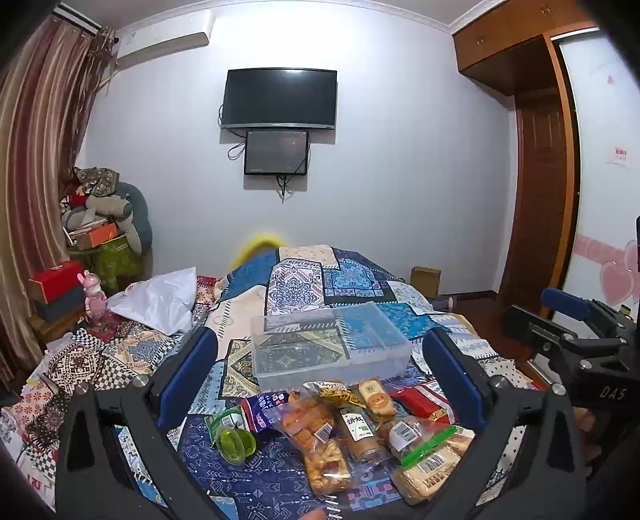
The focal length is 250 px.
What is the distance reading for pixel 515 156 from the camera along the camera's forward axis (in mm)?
1621

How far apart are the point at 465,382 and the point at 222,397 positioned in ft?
1.264

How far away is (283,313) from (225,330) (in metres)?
0.150

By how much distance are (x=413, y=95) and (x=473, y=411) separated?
1.935m

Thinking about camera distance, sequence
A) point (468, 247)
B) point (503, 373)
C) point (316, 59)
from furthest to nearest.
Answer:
point (468, 247) > point (316, 59) > point (503, 373)

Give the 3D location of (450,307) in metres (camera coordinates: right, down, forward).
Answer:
(0.846, 0.322, 1.423)

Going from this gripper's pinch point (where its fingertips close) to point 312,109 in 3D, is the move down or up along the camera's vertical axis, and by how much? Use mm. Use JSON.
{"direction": "up", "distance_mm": 960}

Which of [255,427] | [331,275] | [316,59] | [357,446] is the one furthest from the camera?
[316,59]

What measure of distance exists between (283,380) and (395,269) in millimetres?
1601

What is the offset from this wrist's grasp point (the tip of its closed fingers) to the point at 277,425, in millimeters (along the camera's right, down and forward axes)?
(-50, 161, 107)

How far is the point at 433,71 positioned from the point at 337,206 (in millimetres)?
1373

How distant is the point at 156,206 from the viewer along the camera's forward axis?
143.2cm

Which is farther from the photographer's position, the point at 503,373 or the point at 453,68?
the point at 453,68

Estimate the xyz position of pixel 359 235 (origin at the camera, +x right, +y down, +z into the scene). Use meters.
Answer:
(0.269, -0.157, 1.684)

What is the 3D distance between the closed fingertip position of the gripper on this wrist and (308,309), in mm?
489

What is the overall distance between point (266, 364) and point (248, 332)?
0.134m

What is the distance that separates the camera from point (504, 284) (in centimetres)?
183.7

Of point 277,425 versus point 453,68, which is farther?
point 453,68

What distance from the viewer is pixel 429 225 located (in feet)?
5.637

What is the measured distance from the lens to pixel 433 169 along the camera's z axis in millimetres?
1590

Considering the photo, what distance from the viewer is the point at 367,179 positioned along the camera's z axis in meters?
1.569

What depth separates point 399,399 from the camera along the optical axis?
1.046 ft

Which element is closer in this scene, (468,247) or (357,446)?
(357,446)

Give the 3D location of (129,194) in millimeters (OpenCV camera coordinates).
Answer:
(-1341, -446, 1286)

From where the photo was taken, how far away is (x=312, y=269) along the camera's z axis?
79.1 centimetres

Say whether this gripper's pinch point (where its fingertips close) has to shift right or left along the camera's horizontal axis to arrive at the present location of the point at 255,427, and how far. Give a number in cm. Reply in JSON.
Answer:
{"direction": "left", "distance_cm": 8.4}

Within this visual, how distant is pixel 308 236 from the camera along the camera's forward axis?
5.392ft
